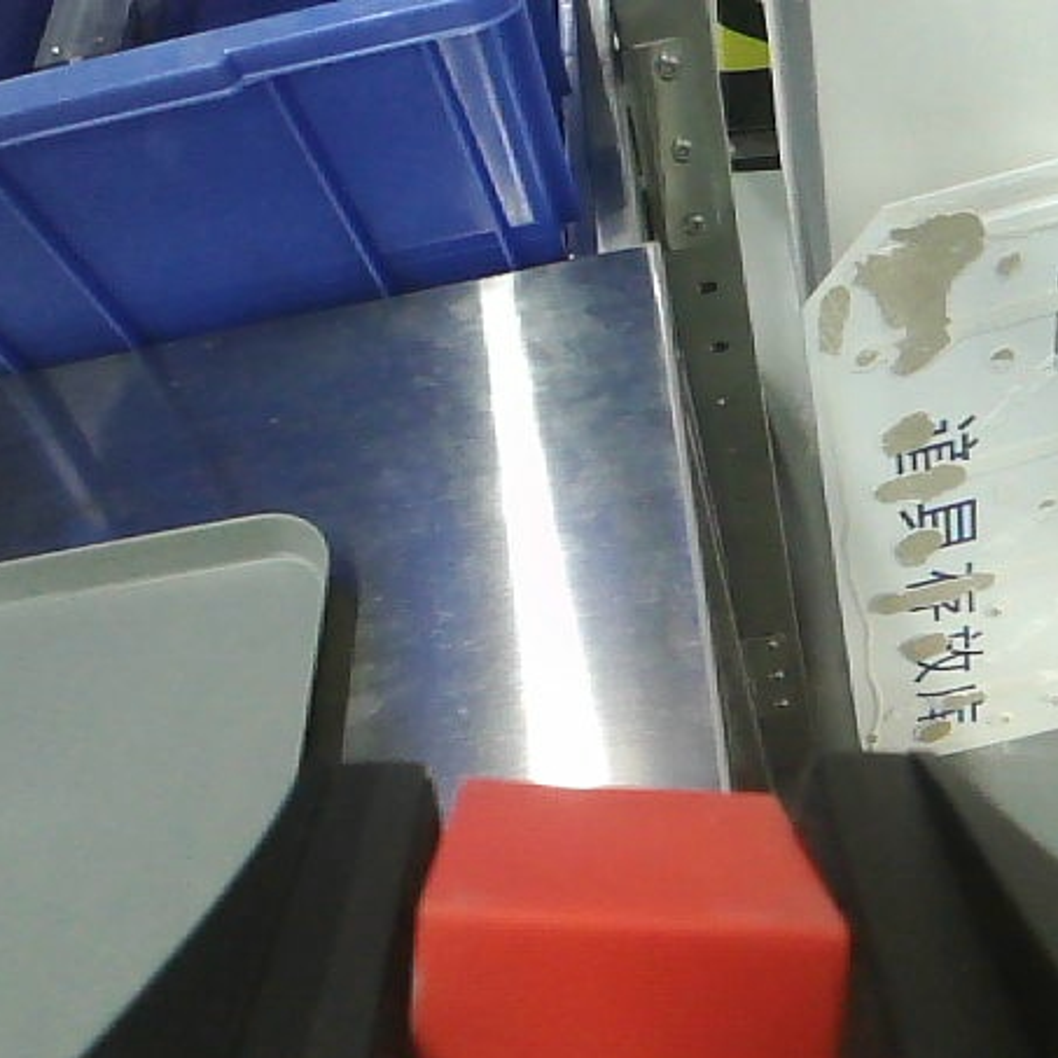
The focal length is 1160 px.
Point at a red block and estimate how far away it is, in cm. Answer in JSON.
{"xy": [634, 951], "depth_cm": 8.5}
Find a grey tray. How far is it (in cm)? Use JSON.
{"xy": [89, 711], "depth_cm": 42.2}
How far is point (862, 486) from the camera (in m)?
0.937
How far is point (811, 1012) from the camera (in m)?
0.086
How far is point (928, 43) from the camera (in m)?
0.734
